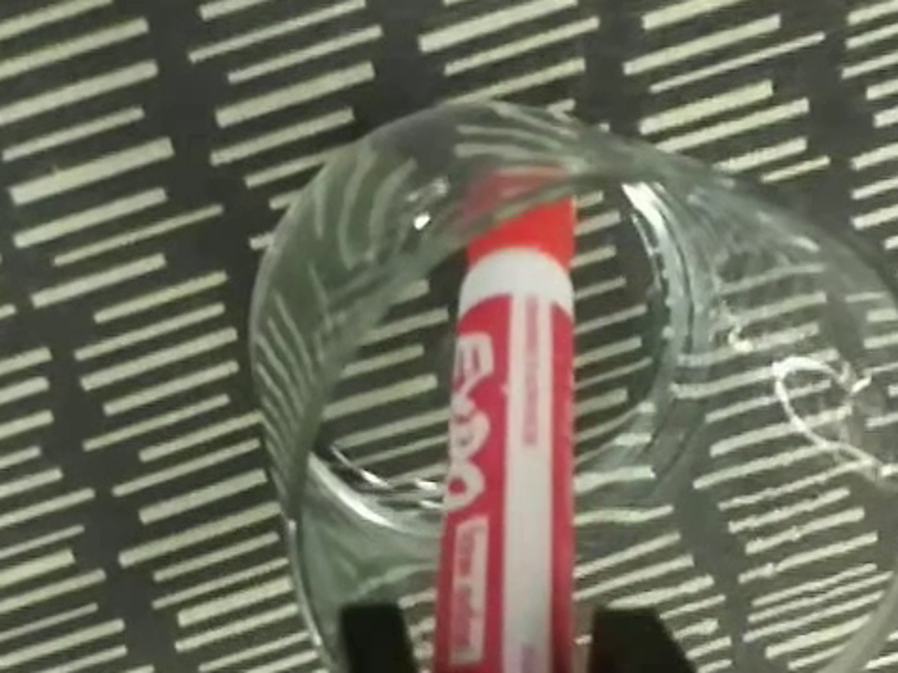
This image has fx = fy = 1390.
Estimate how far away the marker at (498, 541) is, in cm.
17.9
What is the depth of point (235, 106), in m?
0.227
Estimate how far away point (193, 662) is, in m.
0.262
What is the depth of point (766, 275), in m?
0.244
